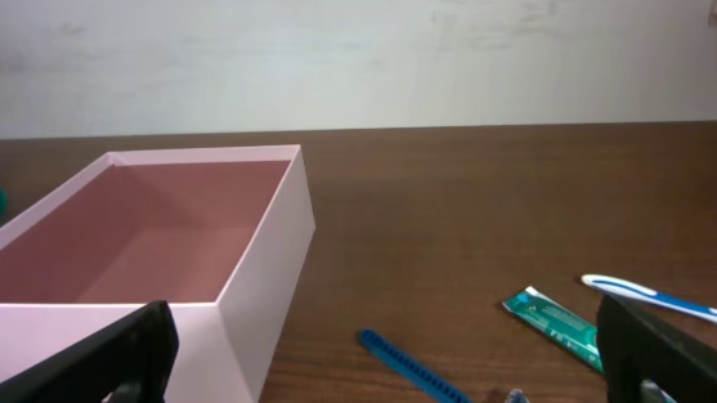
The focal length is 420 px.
The range from the camera to the toothpaste tube @ (x=552, y=321) is 286 millimeters.
The side offset from the fingertips to the toothbrush @ (x=681, y=307) works out to 216 millimeters right.
The end-effector-frame vertical offset from the gripper line to the blue razor @ (x=409, y=366) comes out to 157 millimeters down.
